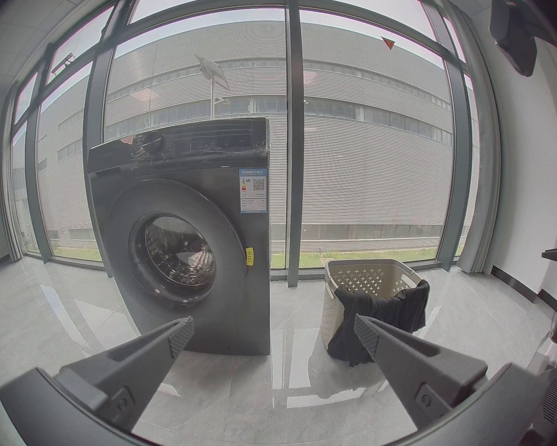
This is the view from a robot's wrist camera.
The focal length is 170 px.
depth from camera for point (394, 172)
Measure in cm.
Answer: That's 107.4cm.
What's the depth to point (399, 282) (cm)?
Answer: 65.4cm from the camera.
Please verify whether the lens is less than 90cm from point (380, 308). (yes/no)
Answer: Yes.
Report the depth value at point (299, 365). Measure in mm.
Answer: About 548mm.
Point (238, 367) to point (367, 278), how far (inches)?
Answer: About 26.8in apart.
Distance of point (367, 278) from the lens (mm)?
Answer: Close to 732mm.
